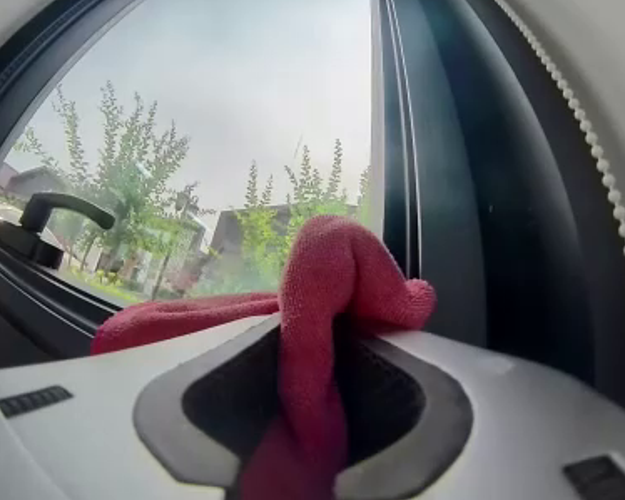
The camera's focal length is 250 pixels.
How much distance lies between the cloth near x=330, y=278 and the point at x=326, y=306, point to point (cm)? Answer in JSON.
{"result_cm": 1.1}
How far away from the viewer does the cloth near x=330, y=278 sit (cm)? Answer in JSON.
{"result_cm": 9.9}
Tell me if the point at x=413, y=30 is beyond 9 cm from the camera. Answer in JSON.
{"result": true}
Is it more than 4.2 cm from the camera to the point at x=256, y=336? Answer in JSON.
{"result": true}
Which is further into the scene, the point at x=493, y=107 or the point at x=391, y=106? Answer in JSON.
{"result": "point at x=391, y=106"}
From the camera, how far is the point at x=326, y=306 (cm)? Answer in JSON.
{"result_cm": 9.9}
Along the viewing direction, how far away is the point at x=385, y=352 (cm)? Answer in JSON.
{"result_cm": 8.0}
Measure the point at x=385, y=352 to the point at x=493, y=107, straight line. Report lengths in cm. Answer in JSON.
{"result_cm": 13.8}
